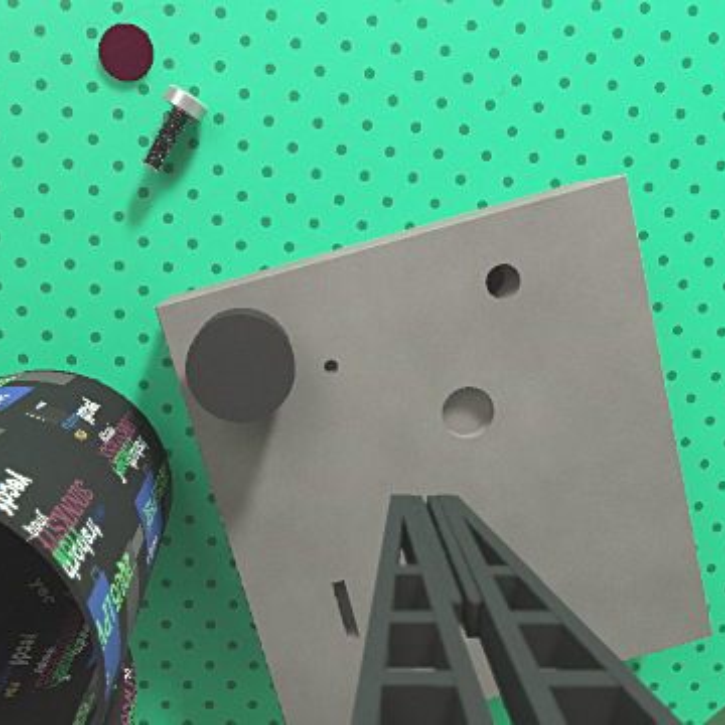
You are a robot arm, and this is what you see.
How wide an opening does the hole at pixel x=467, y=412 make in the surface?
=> 17 mm.
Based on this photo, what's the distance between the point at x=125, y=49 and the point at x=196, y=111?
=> 35 mm.
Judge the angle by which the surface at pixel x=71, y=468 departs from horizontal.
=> 90°.
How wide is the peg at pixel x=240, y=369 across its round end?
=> 32 mm.
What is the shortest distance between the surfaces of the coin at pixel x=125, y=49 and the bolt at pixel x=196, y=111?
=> 11 mm.
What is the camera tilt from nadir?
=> 13°.
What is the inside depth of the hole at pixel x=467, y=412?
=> 4 mm.
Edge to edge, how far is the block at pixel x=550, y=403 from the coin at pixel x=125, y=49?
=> 74 mm.
